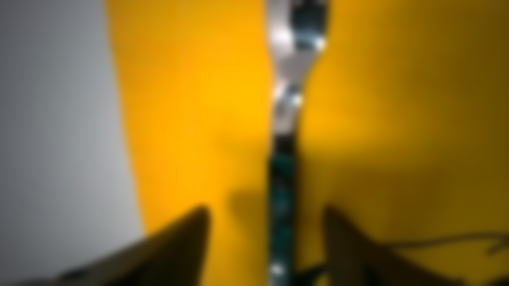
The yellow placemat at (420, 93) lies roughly 7.8cm from the fingertips.
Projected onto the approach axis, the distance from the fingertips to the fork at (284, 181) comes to 0.6cm.
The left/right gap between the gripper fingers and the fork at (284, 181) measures 0.8cm to the right.
